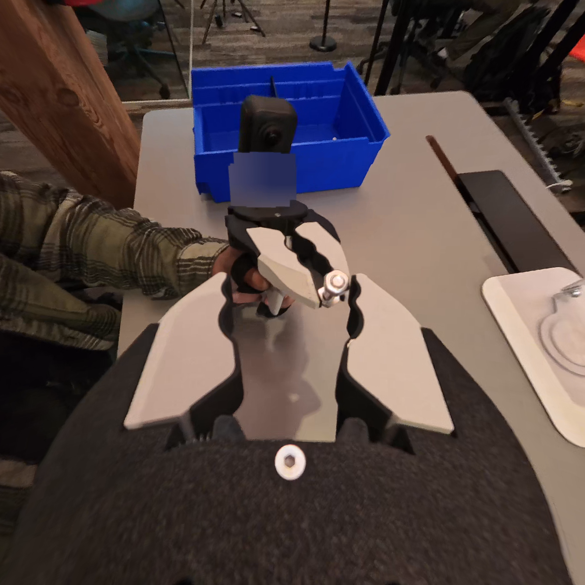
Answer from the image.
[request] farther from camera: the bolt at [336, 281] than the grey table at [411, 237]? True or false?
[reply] false
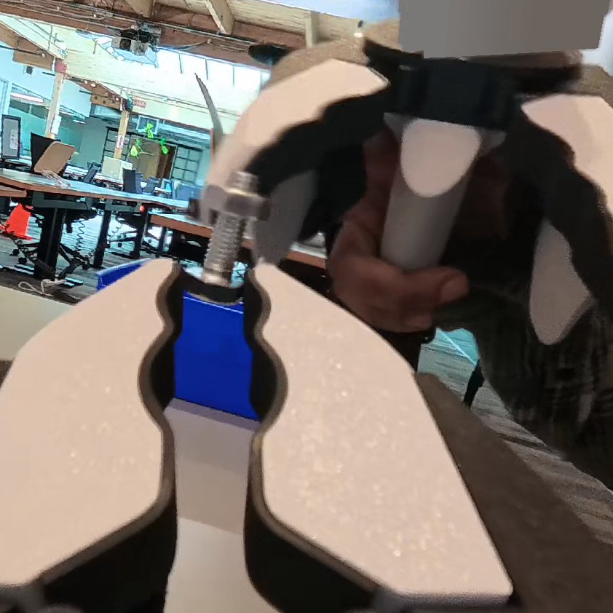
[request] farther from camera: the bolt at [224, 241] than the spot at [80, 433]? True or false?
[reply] true
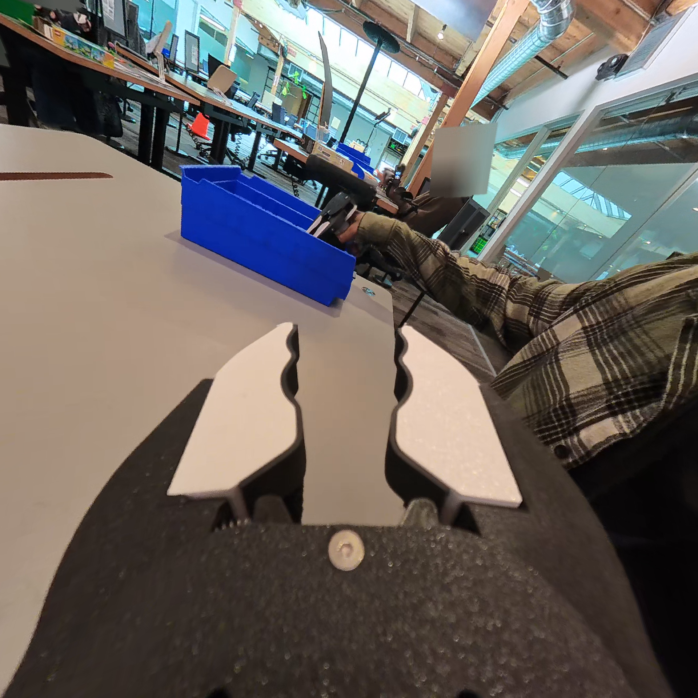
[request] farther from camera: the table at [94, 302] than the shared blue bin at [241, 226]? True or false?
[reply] false
